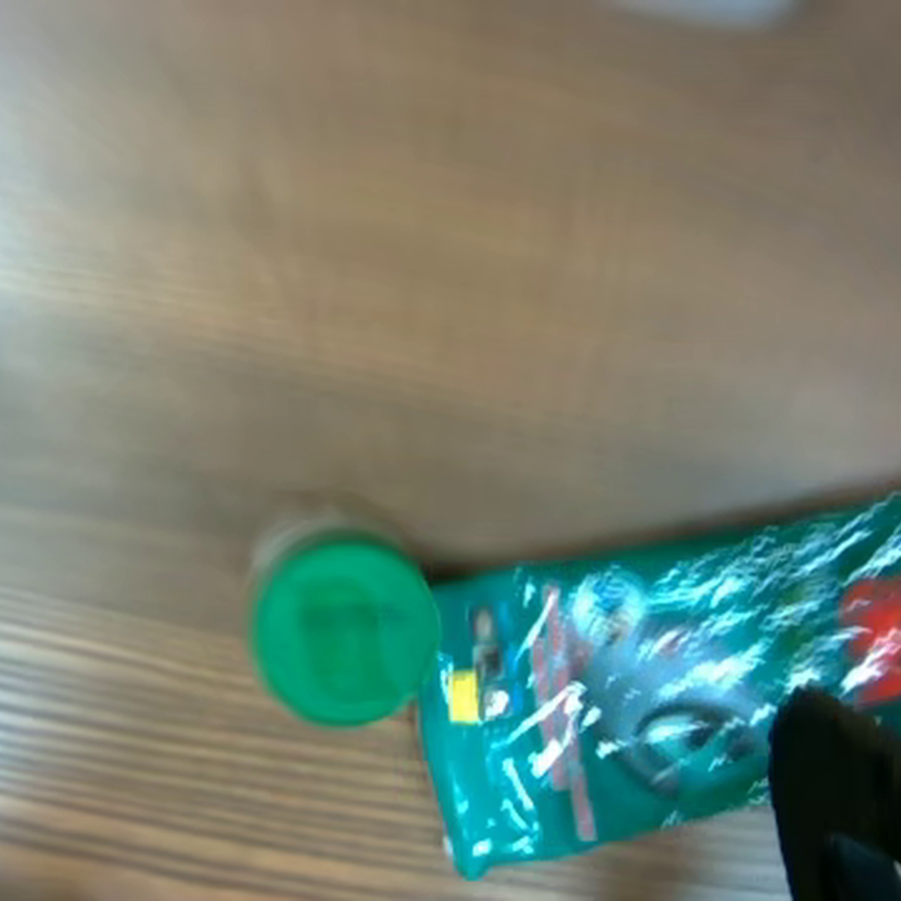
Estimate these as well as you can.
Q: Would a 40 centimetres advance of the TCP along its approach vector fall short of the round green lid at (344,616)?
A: no
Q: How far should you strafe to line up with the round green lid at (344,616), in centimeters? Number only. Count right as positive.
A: -0.3
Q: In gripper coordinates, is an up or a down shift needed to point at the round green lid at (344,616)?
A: down
